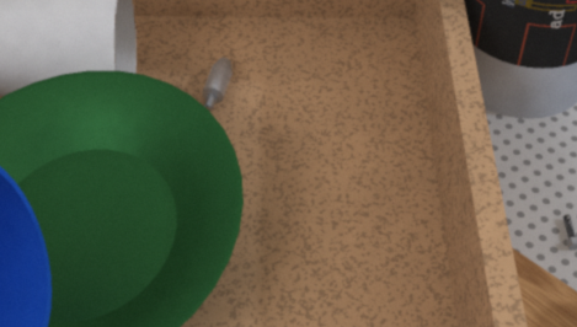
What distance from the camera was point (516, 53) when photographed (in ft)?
1.698

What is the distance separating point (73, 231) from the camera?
47.6cm

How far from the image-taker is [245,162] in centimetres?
52.6

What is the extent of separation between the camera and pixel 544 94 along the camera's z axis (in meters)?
0.537

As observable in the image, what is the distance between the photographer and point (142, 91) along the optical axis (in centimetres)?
49.3

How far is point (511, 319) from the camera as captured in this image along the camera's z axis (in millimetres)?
376

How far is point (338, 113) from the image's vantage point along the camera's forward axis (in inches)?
21.66

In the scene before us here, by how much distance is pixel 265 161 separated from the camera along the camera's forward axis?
1.727 ft
